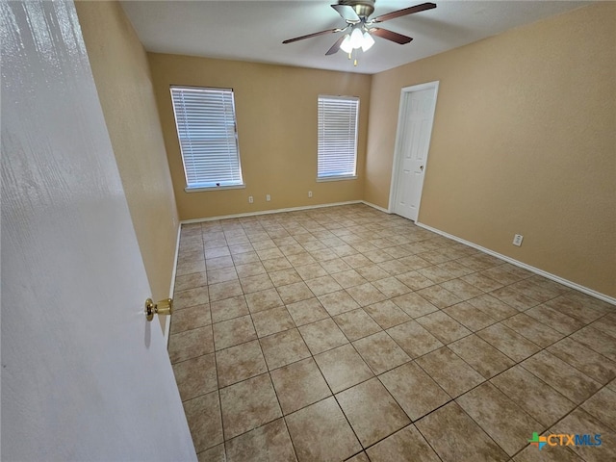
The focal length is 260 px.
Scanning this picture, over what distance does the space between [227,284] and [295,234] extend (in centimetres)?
144

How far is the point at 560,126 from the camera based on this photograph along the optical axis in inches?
92.7

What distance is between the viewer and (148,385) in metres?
0.65

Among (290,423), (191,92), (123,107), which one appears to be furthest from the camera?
(191,92)

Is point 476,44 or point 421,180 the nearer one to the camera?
point 476,44

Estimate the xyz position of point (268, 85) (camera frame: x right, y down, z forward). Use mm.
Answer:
(-611, -2232, 3922)

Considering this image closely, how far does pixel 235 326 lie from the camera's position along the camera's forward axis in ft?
6.53

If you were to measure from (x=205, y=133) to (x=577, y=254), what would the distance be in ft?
15.2

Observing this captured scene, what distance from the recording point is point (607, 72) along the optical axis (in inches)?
80.5

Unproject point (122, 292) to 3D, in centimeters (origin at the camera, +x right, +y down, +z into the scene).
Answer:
(-42, 14, 58)

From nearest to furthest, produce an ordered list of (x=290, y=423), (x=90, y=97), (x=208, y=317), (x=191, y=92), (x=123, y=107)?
(x=90, y=97), (x=290, y=423), (x=123, y=107), (x=208, y=317), (x=191, y=92)

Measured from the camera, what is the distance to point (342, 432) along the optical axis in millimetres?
1294

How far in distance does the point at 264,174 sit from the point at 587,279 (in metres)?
4.13

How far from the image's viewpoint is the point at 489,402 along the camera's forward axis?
143cm

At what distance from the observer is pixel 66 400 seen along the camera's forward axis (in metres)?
0.34

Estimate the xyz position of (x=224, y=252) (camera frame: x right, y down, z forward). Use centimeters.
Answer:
(-104, 27, 320)

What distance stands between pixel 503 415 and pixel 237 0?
3282 millimetres

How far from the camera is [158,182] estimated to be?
8.14 feet

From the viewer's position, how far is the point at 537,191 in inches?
102

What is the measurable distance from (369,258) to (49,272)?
2.93 metres

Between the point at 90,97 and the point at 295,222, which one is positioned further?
the point at 295,222

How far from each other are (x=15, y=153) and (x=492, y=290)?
10.0 ft

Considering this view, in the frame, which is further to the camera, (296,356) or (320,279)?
(320,279)
